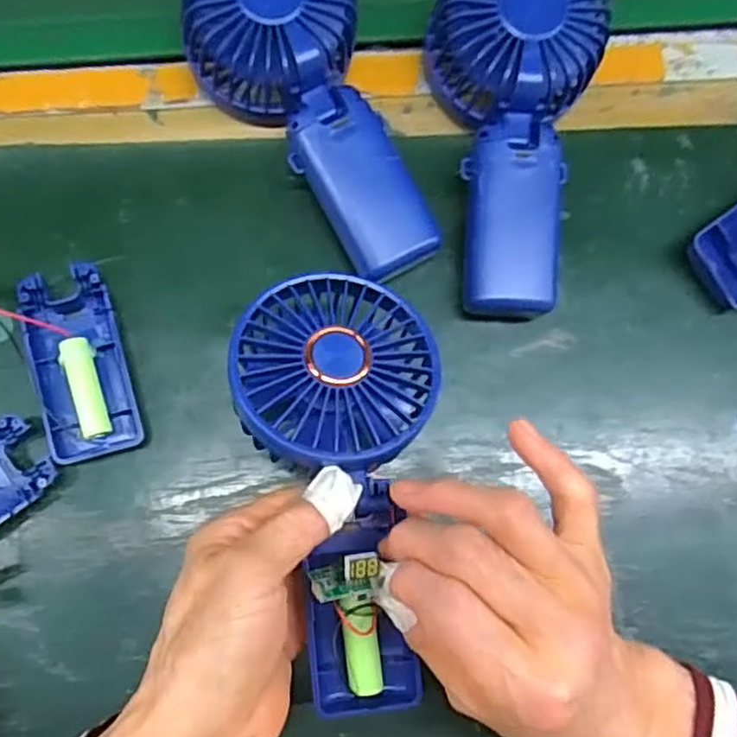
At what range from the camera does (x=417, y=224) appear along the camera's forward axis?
0.336 metres

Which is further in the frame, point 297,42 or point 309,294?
point 297,42

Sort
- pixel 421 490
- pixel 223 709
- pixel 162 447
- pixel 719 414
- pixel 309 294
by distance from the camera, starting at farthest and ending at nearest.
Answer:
1. pixel 719 414
2. pixel 162 447
3. pixel 309 294
4. pixel 421 490
5. pixel 223 709

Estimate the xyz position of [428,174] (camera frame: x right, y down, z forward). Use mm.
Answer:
(31, -102, 372)

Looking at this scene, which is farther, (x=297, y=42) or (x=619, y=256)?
(x=619, y=256)

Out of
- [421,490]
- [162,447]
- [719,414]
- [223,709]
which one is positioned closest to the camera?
[223,709]

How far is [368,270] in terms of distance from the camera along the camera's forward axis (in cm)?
33.5

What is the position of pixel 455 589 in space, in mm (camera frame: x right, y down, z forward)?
(29, 74, 222)

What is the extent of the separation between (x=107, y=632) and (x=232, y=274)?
7.40 inches

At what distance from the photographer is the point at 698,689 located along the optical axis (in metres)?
0.263

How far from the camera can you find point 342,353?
27.7 cm

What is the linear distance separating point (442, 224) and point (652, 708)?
0.243 meters

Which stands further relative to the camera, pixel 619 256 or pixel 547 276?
pixel 619 256

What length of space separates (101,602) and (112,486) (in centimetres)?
5.6

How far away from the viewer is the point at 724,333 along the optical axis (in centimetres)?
37.3

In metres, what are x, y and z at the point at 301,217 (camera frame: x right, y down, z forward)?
(-0.035, -0.078, 0.356)

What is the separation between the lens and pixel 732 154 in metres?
0.394

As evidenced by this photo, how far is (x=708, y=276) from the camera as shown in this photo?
1.195 feet

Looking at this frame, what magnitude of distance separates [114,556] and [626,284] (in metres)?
0.295

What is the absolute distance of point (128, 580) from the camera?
30.4 centimetres

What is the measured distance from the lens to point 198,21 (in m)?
0.327

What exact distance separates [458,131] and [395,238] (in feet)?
0.259

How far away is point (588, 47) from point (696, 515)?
0.766 ft
